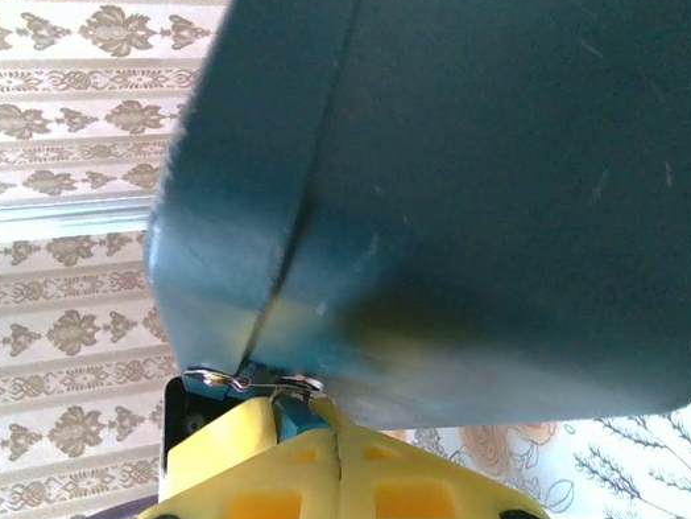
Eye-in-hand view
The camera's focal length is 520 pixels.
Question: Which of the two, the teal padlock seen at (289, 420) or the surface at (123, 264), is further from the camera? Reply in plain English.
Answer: I think the surface at (123, 264).

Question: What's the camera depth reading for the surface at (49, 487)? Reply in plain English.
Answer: 67.3 cm.

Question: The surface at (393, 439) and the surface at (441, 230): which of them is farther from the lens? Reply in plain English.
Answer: The surface at (393, 439) is further.

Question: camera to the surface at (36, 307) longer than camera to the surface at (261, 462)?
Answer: Yes.

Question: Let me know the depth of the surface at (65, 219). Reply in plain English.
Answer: About 78.7 cm from the camera.

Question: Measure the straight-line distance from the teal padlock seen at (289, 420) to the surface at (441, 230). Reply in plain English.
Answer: I'd say 6.7 cm.

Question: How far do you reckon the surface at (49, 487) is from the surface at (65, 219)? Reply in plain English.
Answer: I get 38.6 cm.

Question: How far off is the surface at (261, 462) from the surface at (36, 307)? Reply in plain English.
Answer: Roughly 81.1 cm.

